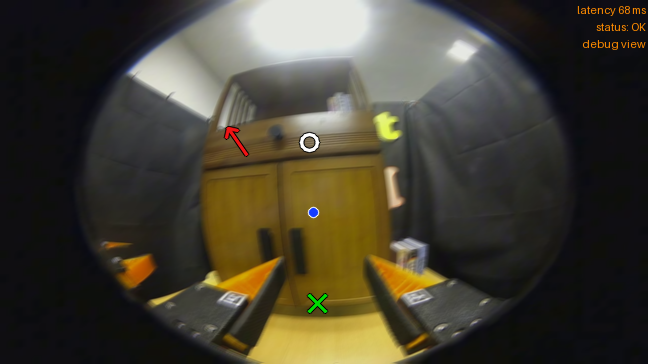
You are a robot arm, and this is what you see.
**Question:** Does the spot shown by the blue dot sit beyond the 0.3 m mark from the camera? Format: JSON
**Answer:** {"estimate": true}

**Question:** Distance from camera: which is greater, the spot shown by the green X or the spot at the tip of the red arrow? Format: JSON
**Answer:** {"estimate": "spot at the tip of the red arrow"}

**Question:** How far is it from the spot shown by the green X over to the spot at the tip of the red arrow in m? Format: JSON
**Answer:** {"estimate_m": 0.719}

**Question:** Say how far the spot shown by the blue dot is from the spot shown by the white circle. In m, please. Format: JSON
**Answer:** {"estimate_m": 0.212}

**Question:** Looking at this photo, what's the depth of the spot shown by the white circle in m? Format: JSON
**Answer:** {"estimate_m": 0.431}

